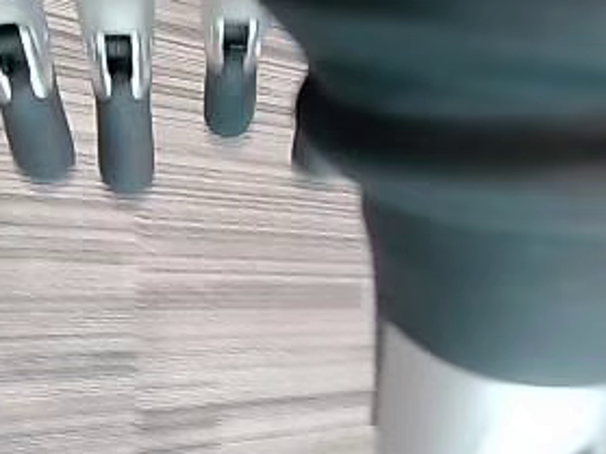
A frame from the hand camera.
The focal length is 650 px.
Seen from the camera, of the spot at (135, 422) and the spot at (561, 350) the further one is the spot at (135, 422).
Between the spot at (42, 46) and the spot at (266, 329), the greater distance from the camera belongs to the spot at (266, 329).
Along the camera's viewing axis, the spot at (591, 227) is 6.0 cm out.
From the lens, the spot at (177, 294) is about 63.0 cm away.
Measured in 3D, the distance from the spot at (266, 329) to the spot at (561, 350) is 64.1 cm.
